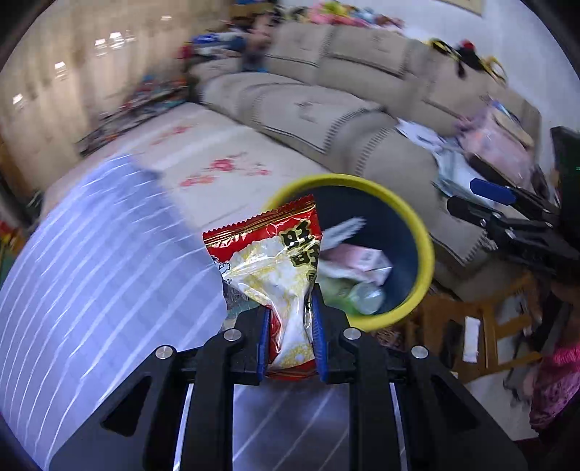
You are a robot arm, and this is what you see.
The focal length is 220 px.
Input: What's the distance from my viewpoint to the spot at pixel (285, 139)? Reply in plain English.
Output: About 113.3 cm from the camera.
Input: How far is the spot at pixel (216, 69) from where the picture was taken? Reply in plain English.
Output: The spot at pixel (216, 69) sits about 138.0 cm away.
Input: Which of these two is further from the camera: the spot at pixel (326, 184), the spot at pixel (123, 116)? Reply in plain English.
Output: The spot at pixel (123, 116) is further.
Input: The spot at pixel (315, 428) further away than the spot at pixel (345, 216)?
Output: no
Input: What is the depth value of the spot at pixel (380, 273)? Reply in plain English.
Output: About 32.4 cm from the camera.
